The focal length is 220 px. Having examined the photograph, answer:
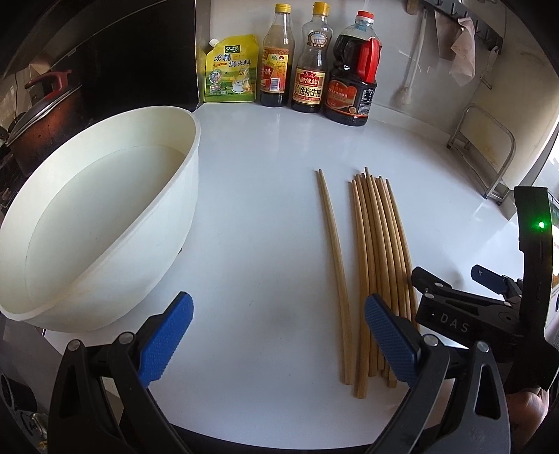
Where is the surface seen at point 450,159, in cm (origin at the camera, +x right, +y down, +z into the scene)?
(43.0, -18.9, 38.5)

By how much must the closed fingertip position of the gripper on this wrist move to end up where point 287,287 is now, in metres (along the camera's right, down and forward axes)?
(0.007, 0.008, 0.038)

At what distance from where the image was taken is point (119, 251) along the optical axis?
87 millimetres

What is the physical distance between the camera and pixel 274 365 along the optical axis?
13.0 centimetres

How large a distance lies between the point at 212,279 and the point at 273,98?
0.399 m

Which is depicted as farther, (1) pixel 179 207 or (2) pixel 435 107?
(2) pixel 435 107

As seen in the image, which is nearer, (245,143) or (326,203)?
(326,203)

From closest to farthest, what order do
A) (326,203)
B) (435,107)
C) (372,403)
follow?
(372,403), (326,203), (435,107)

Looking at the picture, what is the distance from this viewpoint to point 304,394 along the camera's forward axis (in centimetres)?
11.8

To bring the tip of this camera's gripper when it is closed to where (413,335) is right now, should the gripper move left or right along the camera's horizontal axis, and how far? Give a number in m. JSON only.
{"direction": "right", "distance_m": 0.054}

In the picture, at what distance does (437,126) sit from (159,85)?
71.8 cm

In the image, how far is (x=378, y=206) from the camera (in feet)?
0.739

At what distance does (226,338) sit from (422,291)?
6.37 inches

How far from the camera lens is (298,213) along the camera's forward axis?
219 millimetres

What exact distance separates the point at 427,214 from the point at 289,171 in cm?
19.7

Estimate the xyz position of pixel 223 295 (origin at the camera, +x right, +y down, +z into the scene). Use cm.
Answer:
(-4.4, 4.8, 16.0)

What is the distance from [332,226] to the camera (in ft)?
0.681

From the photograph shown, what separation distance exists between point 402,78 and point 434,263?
1.468 feet

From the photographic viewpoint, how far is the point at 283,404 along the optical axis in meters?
0.112

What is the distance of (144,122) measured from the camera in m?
0.221

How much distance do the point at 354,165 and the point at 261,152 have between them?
5.30 inches

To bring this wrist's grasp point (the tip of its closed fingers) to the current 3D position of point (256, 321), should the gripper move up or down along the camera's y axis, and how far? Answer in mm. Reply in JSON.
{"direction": "down", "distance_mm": 30}

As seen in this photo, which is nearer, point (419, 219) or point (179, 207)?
point (179, 207)

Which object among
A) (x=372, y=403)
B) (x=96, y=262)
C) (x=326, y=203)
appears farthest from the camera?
(x=326, y=203)

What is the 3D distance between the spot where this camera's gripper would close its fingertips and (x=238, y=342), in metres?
0.053

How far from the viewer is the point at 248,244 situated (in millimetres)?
191

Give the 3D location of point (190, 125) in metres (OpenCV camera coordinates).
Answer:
(-0.089, -0.109, 0.182)
